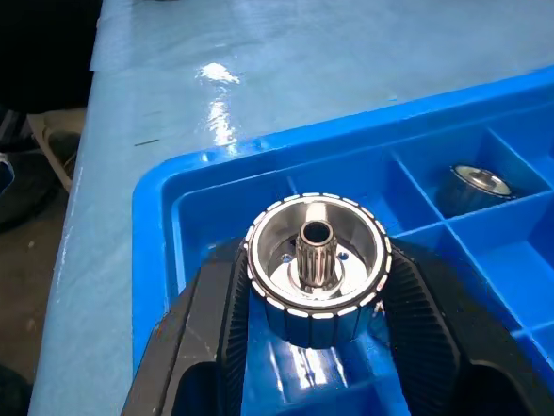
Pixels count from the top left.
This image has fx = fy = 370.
<question>Give me the range from the camera to the metal roller at (317, 267).</question>
<answer>It's about 8.6 centimeters away.</answer>
<question>Give me the range from the camera to pixel (302, 163).</question>
<answer>It's about 16.7 centimeters away.</answer>
<question>Give me the range from the camera to pixel (233, 317).</question>
<answer>It's about 6.9 centimeters away.</answer>
<question>Give me the range from the camera to pixel (65, 403).</question>
<answer>It's about 15.2 centimeters away.</answer>
<question>Give me the range from the camera to pixel (131, 83).</question>
<answer>It's about 31.7 centimeters away.</answer>
<question>Give me the range from the camera to pixel (330, 51).</question>
<answer>It's about 32.6 centimeters away.</answer>
<question>I'd like the distance from the camera to pixel (70, 362).</question>
<answer>Roughly 16.3 centimeters from the viewpoint.</answer>
<question>How much is the distance from pixel (233, 317) to the metal roller at (317, 267)?</question>
<answer>Roughly 2.6 centimeters in a straight line.</answer>
